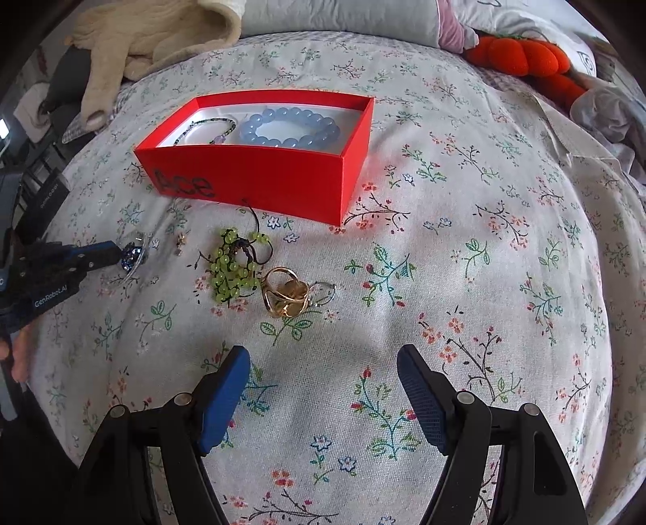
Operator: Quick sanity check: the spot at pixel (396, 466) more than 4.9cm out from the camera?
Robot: yes
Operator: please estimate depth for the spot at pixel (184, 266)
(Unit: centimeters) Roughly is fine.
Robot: Measured from the camera, the spot at pixel (184, 266) is 15cm away.
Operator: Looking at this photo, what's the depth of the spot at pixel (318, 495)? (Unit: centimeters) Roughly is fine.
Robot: In camera coordinates, the spot at pixel (318, 495) has a depth of 9cm.
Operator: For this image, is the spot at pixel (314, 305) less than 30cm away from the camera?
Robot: yes
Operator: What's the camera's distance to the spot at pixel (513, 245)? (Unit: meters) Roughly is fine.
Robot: In this image, the depth of the spot at pixel (513, 245) is roughly 0.15m.
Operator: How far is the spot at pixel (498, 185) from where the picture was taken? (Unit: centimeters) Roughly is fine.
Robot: The distance between the lens and the spot at pixel (498, 185) is 18cm.
